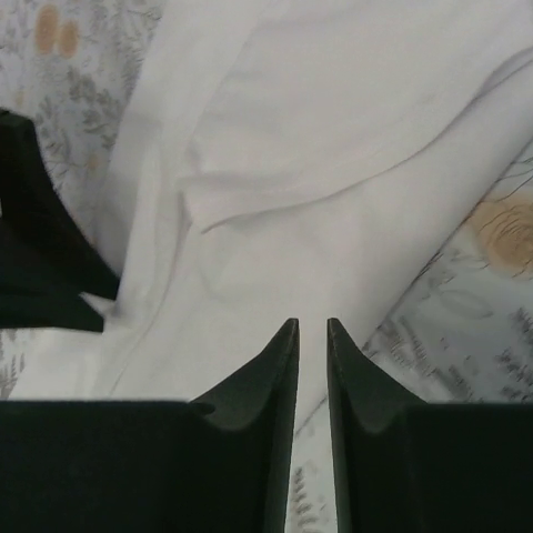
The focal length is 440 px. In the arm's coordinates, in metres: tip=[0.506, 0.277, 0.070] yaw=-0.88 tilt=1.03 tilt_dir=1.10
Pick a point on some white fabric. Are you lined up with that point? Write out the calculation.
White fabric: pixel (341, 254)
Spot straight below the gripper: (376, 318)
Error right in the image ≈ -0.018 m
Error up in the image ≈ 0.029 m
Image right, in the arm's axes = (cos(yaw), sin(yaw)) = (cos(-0.88), sin(-0.88)) = (0.637, -0.771)
Image up, in the arm's axes = (-sin(yaw), cos(yaw)) = (0.771, 0.637)
Move = error right * image right + error up * image up = -0.018 * (0.637, -0.771) + 0.029 * (0.771, 0.637) = (0.011, 0.032) m
New position = tip + move = (0.506, 0.277) + (0.011, 0.032) = (0.517, 0.309) m
Distance to move = sqrt(0.011^2 + 0.032^2) = 0.034 m
Lined up (within 0.02 m)? 0.034 >= 0.02, so no
